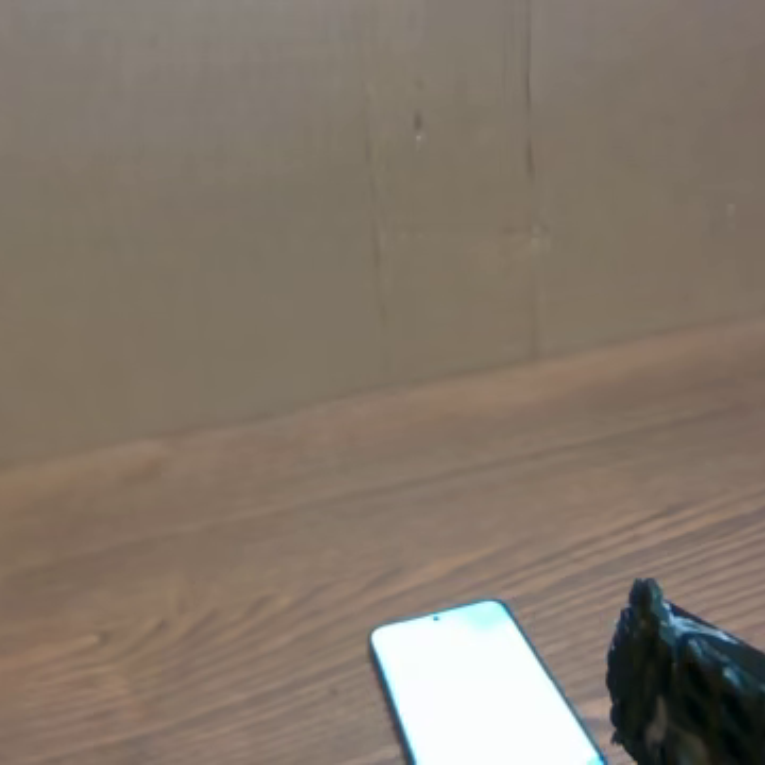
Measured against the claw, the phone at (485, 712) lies right.
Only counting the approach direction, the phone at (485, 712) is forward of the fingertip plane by 14.0 cm.
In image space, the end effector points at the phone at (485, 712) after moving down.
